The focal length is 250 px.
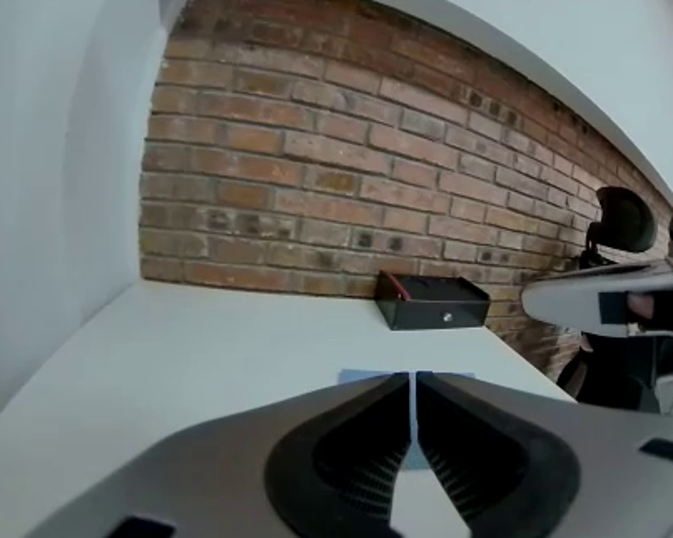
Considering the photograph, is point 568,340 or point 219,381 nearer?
point 219,381

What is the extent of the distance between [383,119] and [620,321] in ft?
1.841

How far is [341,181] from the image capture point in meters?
0.536

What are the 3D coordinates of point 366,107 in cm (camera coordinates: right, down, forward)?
(5.0, -35.1, 48.9)

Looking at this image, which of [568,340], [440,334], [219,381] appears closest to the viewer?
[219,381]

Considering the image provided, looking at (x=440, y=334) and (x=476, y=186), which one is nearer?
(x=440, y=334)

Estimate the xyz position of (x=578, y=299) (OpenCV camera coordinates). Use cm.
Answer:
(13.2, 2.1, 9.9)

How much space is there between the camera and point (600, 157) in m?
0.577

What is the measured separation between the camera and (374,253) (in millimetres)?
596

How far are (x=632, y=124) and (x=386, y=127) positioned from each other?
34.94 inches

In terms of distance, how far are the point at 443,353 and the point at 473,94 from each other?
2.064 ft

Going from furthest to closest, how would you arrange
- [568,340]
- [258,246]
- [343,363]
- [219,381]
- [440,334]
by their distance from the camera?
[568,340], [258,246], [440,334], [343,363], [219,381]

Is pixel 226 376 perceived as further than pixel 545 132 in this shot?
No

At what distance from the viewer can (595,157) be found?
0.574m

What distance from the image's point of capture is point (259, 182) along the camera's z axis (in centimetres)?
52.0

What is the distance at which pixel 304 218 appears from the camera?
1.813ft

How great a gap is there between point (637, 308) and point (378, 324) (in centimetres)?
46.0

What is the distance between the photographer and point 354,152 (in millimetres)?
519

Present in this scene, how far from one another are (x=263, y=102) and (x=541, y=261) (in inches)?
37.03

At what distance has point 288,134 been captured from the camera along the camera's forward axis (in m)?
0.495

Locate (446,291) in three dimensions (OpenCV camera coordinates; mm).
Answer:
(251, 56, 544)

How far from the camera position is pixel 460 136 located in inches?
20.65

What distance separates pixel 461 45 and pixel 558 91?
0.307 m
